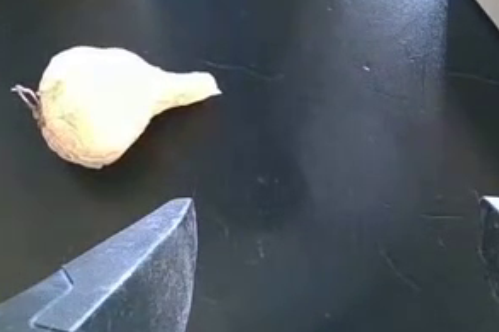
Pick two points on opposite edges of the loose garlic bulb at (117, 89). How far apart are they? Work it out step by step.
True size ~ 3.7 cm
Opposite edges: (89, 47), (144, 131)
Size in pixels = sqrt((144 - 89)**2 + (131 - 47)**2) = 100 px
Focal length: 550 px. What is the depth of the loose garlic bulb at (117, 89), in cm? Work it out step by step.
Depth = focal length * true size / size in pixels = 550 * 3.7 / 100 = 20.4 cm
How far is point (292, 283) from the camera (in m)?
0.207
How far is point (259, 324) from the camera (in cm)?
19.8
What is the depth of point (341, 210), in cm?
22.3
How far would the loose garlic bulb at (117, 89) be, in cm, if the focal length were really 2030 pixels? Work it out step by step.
Depth = focal length * true size / size in pixels = 2030 * 3.7 / 100 = 75.1 cm
